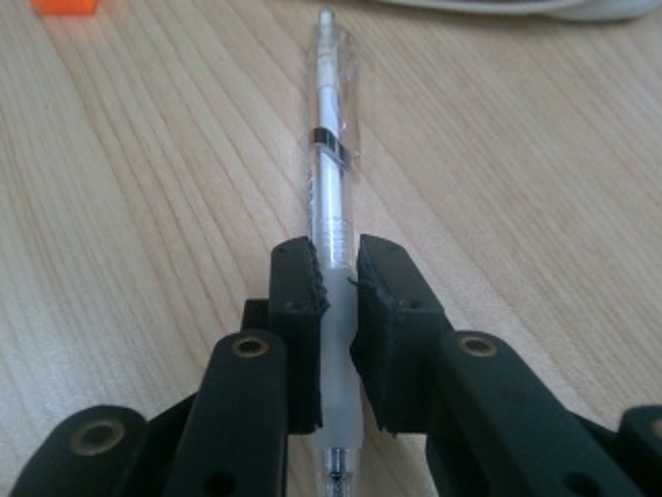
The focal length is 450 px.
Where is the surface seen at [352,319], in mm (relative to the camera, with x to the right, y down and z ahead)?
(4, 15, 93)

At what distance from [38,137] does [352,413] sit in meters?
0.13

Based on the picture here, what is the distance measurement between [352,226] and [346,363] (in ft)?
0.12

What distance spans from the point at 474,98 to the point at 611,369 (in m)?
0.09

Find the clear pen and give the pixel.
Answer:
[334, 156]

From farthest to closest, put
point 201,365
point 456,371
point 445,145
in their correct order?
point 445,145 → point 201,365 → point 456,371

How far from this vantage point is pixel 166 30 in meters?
0.16

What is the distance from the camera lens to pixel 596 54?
0.15 m

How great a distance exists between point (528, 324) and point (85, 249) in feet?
0.40

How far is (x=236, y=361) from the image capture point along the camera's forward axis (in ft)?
0.20

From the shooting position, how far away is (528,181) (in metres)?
0.13

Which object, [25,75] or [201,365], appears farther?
[25,75]

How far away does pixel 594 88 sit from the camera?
145 mm

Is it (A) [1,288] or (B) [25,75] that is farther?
(B) [25,75]

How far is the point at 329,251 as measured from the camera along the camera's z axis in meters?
0.10

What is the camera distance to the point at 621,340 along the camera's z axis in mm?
114

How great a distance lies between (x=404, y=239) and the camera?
0.410ft

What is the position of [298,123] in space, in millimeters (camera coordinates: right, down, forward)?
(-10, -39, 140)
